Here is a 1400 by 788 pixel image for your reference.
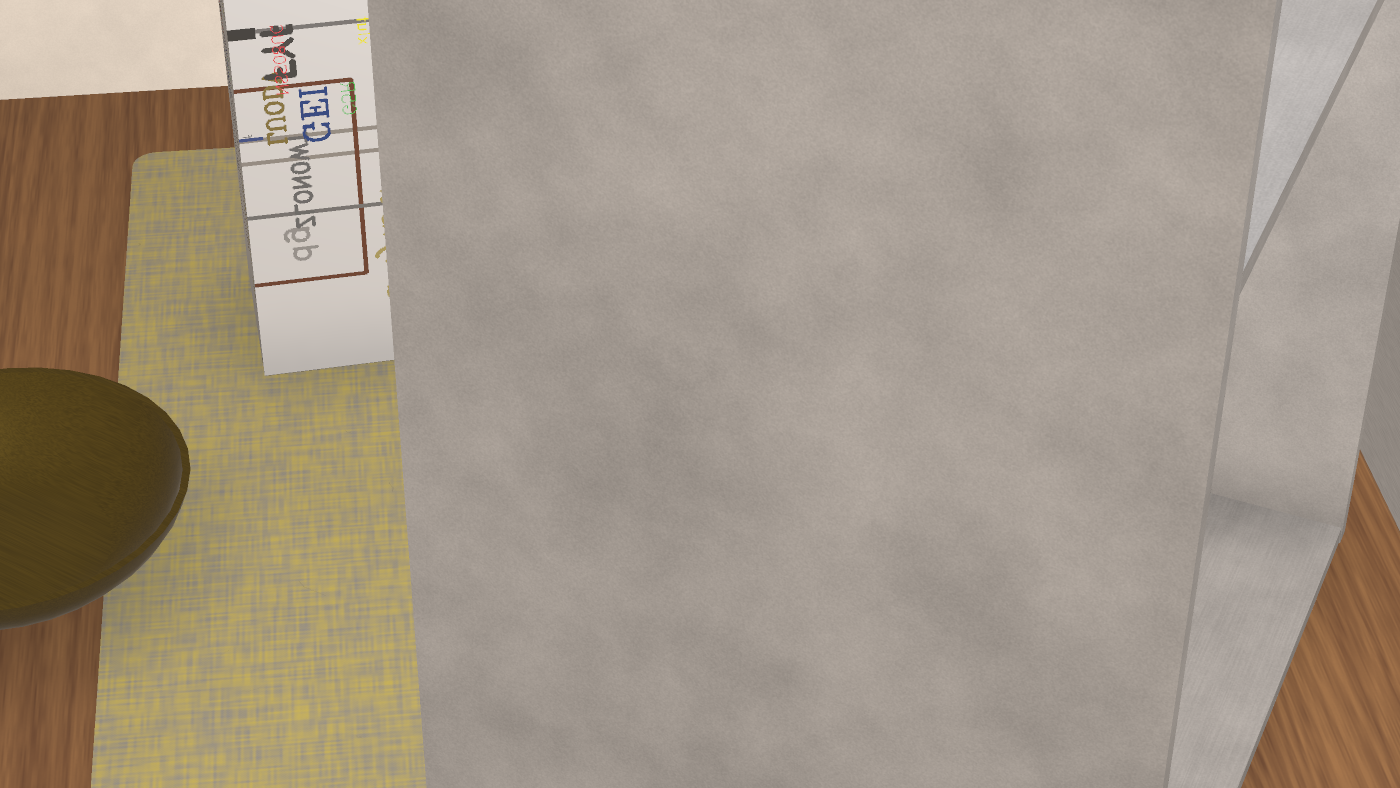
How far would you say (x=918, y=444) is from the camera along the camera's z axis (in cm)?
78.3

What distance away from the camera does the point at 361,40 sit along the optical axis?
3.635ft

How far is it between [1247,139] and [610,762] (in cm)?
32.4

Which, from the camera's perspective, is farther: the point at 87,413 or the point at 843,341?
the point at 87,413

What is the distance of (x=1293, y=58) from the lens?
80.2 cm

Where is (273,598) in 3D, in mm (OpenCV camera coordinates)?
(-160, 76, 1087)

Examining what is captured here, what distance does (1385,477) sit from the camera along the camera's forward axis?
6.985ft

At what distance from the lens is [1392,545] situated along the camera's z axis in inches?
43.98

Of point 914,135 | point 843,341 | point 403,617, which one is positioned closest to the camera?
point 914,135

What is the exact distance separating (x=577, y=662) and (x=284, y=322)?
0.338 meters

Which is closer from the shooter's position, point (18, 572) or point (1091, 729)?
point (1091, 729)

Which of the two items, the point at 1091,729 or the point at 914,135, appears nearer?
the point at 914,135

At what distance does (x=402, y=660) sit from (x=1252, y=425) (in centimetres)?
33.1

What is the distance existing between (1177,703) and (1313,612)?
30.0cm

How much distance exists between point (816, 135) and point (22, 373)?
50.0 cm

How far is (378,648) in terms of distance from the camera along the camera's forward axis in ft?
3.495

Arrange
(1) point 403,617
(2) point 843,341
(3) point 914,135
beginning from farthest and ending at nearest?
(1) point 403,617, (2) point 843,341, (3) point 914,135

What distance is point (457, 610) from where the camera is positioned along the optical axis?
897mm

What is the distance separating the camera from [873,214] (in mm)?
745

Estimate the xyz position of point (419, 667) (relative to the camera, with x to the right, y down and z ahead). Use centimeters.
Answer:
(-8.9, 8.7, 92.0)

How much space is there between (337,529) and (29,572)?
116 mm

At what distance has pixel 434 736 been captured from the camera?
3.074ft

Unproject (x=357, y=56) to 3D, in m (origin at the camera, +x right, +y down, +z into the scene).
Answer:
(-0.131, -0.129, 1.112)
